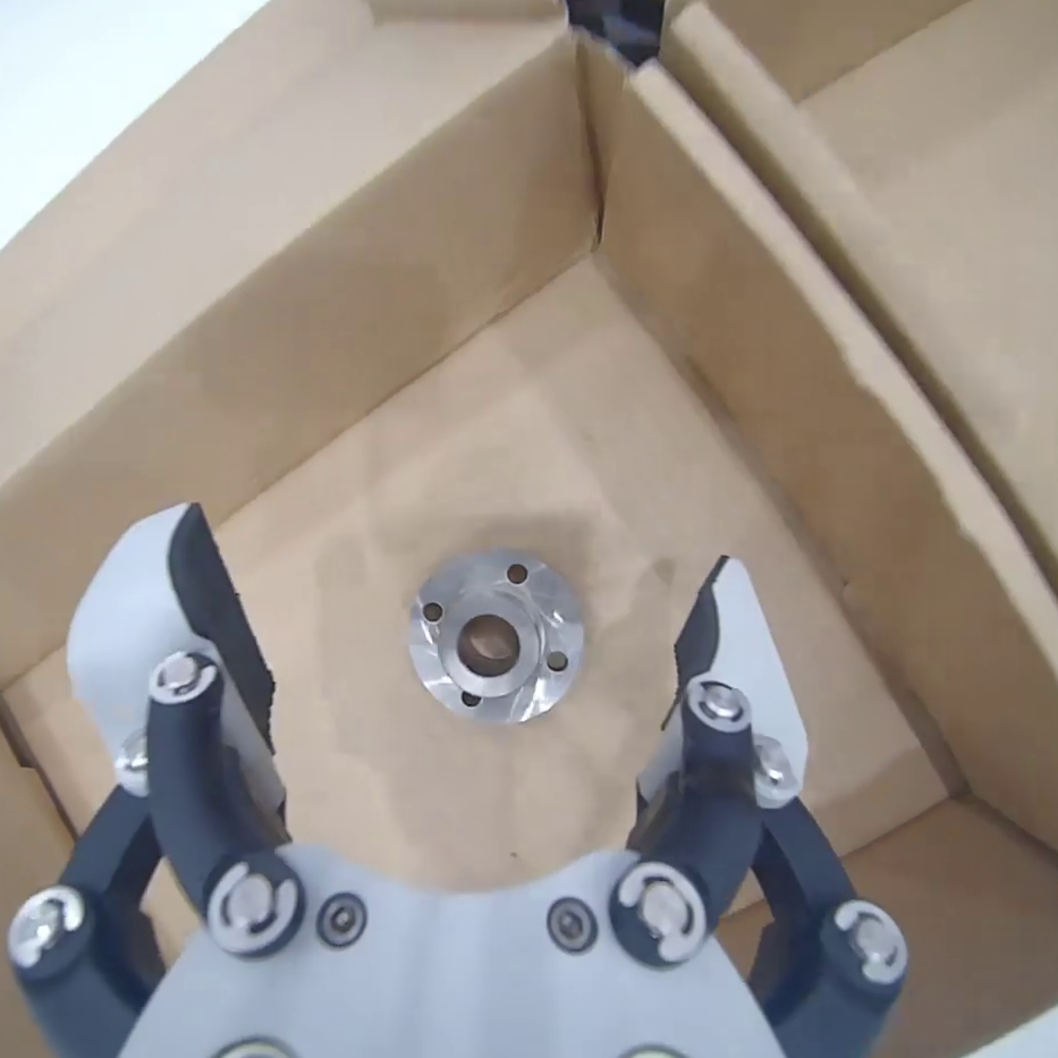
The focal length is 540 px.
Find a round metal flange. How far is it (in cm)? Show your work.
Position in the image: (494, 646)
Edges: (408, 636), (583, 636)
Span in the image = 583 - 408 = 175 px
Real span ~ 5.6 cm
Distance from the camera = focal length * real span / span in the image = 540 * 5.6 / 175 = 17.3 cm
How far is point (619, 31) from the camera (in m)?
0.111
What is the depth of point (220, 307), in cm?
13.0
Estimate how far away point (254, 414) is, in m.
0.162
